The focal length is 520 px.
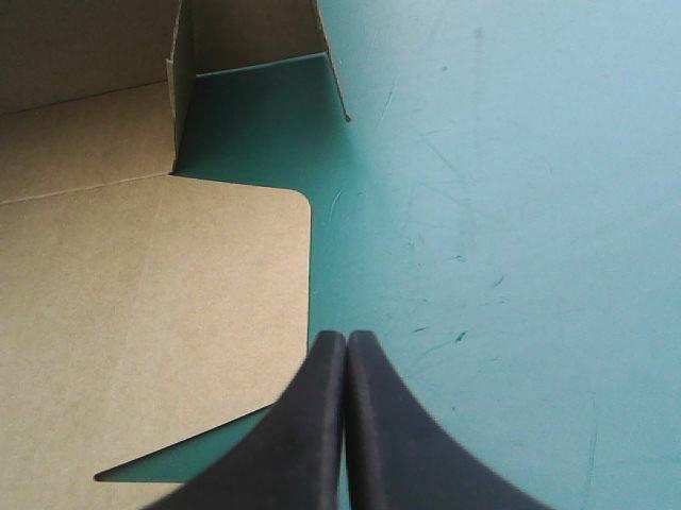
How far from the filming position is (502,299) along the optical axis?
247 millimetres

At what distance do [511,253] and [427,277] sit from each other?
4.2 centimetres

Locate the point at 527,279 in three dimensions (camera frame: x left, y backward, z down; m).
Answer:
(-0.088, -0.249, 0.023)

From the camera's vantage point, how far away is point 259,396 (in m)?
0.24

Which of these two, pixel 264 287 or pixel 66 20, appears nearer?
pixel 264 287

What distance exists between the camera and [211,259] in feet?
0.97

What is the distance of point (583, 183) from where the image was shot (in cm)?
27.0

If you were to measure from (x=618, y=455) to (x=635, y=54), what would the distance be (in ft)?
0.74

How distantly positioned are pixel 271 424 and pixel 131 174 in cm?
30.2

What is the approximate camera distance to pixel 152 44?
35.8 cm

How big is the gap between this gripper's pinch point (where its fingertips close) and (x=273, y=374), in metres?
0.14

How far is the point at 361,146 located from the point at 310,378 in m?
0.24

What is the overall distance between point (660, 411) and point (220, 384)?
18.8 cm

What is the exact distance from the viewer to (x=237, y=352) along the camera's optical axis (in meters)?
0.26

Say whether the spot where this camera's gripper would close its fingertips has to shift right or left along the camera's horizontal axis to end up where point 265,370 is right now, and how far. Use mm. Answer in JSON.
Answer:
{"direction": "left", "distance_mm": 37}

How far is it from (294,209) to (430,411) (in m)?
0.13

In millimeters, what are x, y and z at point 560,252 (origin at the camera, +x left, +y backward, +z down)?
(-105, -252, 11)

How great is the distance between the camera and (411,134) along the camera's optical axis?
316mm

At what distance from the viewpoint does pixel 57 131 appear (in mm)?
387

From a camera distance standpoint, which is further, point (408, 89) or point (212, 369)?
point (408, 89)

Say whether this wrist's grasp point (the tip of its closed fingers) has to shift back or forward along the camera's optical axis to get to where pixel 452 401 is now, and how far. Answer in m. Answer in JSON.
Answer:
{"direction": "forward", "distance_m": 0.105}

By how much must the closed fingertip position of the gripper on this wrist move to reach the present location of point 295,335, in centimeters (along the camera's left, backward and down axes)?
(2.3, -13.5, 1.9)

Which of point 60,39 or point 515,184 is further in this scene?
point 60,39

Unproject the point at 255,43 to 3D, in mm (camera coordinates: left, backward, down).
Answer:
(58, -366, -130)

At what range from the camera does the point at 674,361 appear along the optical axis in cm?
21.6
